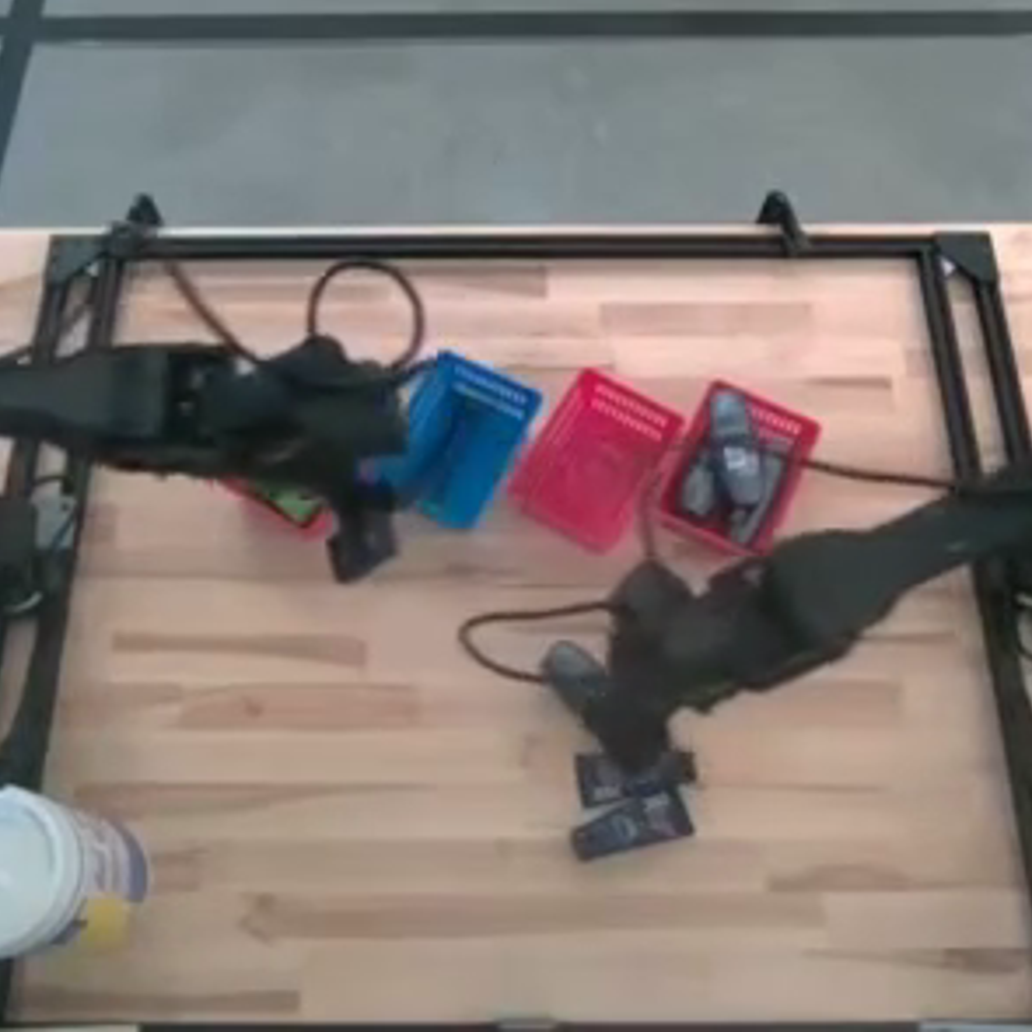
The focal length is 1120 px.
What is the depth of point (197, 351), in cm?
71.7
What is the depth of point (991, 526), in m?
0.66
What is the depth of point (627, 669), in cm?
73.7
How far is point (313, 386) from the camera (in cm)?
69.2
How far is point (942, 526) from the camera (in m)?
0.67
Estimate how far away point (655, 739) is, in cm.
80.6
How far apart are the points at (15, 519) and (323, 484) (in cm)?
30.2
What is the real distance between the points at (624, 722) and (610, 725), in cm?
1.1
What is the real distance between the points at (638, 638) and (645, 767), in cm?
13.3
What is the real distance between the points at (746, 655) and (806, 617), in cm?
5.0
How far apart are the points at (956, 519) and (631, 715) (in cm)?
27.4
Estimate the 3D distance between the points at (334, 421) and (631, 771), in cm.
34.0
